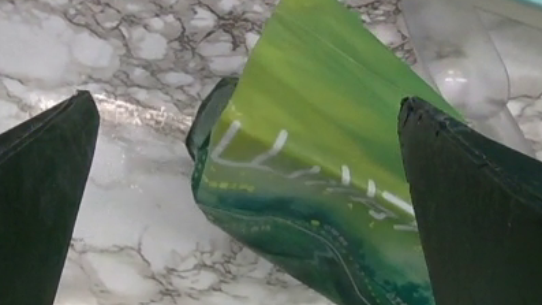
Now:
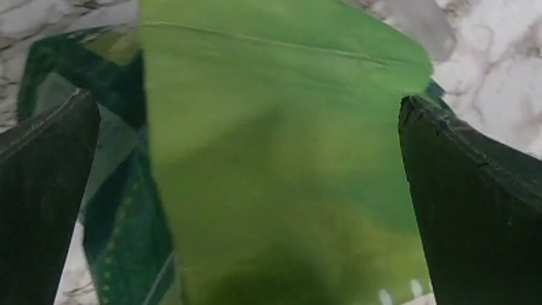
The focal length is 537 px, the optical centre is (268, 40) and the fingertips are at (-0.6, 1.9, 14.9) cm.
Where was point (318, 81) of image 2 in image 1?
[364, 85]
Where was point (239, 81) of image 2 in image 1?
[314, 57]
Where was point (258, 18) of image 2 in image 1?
[342, 44]
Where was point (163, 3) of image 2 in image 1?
[291, 8]
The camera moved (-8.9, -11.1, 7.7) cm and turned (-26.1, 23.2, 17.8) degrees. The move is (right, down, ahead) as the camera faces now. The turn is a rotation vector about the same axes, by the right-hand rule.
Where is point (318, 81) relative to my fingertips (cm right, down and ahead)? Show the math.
Match in image 1: (364, 85)
Lens distortion: small
Without the rotation = (364, 85) rotated by (26.1, -23.2, -17.8) degrees = (110, -169)
Shift in y = -169 - 81 = -250 px
Pixels from centre = -169 - 40 = -209 px
Depth = (focal length * move down - pixels from centre * move ahead) / shift = (537 * (-11.1) - (-209) * 7.7) / (-250) = (-5960.7 - (-1609.3)) / (-250) = -4351.4 / (-250) = 17.4 cm
Right of the camera = (x - centre x) * depth / focal length = (318 - 268) * 17.4 / 537 = 1.6 cm
Down from the camera = (y - centre y) * depth / focal length = (81 - 40) * 17.4 / 537 = 1.3 cm
From the fingertips = (right, down, depth) - fingertips = (1.6, 1.3, 17.4) - (-0.6, 1.9, 14.9) = (2.2, -0.6, 2.5) cm
Between the fingers? no
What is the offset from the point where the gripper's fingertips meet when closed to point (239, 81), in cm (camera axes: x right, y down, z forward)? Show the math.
Match in image 1: (314, 57)
Lens distortion: small
Without the rotation = (314, 57) rotated by (26.1, -23.2, -17.8) degrees = (43, -187)
Shift in y = -187 - 81 = -268 px
Pixels from centre = -187 - 40 = -227 px
Depth = (focal length * move down - pixels from centre * move ahead) / shift = (537 * (-11.1) - (-227) * 7.7) / (-268) = (-5960.7 - (-1747.9)) / (-268) = -4212.8 / (-268) = 15.7 cm
Right of the camera = (x - centre x) * depth / focal length = (239 - 268) * 15.7 / 537 = -0.8 cm
Down from the camera = (y - centre y) * depth / focal length = (81 - 40) * 15.7 / 537 = 1.2 cm
From the fingertips = (right, down, depth) - fingertips = (-0.8, 1.2, 15.7) - (-0.6, 1.9, 14.9) = (-0.2, -0.7, 0.8) cm
Between the fingers? maybe
